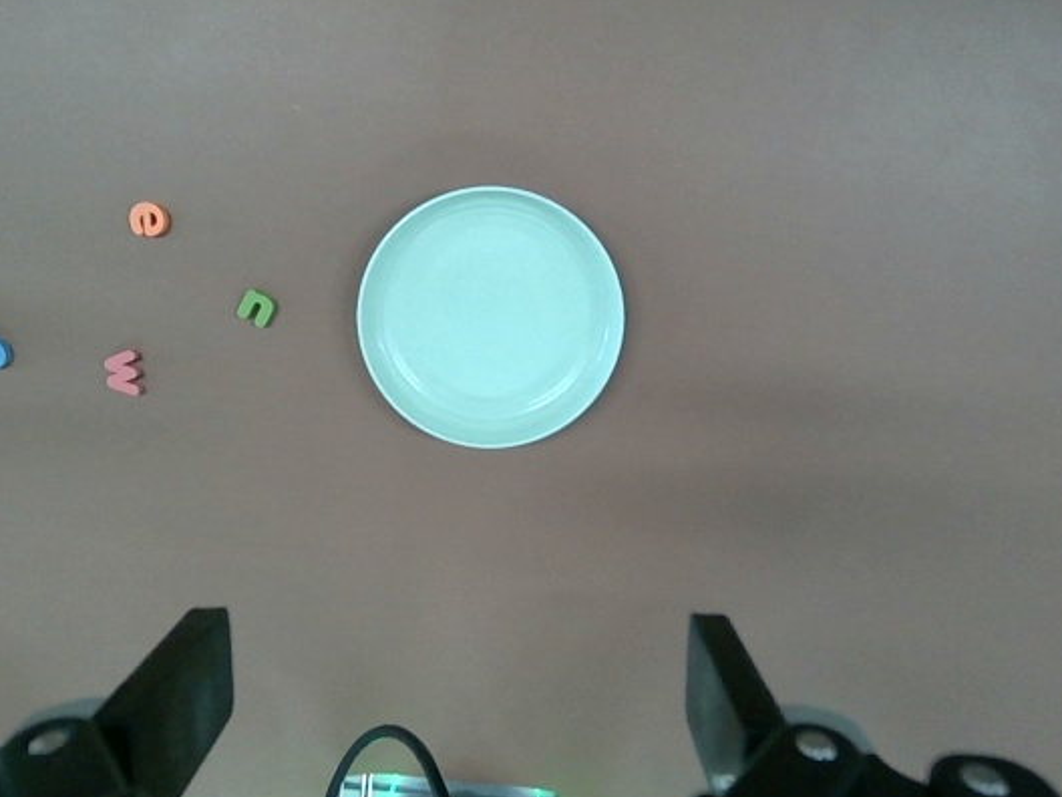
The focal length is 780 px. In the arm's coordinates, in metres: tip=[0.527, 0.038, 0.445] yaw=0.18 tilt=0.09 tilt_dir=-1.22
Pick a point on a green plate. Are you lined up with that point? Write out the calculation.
Green plate: pixel (491, 316)
Where the gripper would land: (489, 309)
Error right in the image ≈ 0.002 m
Error up in the image ≈ -0.006 m
Image right, in the arm's axes = (cos(yaw), sin(yaw)) = (cos(0.18), sin(0.18)) = (0.984, 0.179)
Image up, in the arm's axes = (-sin(yaw), cos(yaw)) = (-0.179, 0.984)
Move = error right × image right + error up × image up = 0.002 × (0.984, 0.179) + (-0.006) × (-0.179, 0.984) = (0.003, -0.006) m
Target = tip + move = (0.527, 0.038) + (0.003, -0.006) = (0.530, 0.032) m
Distance to move = √(0.003² + (-0.006)²) = 0.007 m
Lined up (within 0.02 m)? 0.007 < 0.02, so yes
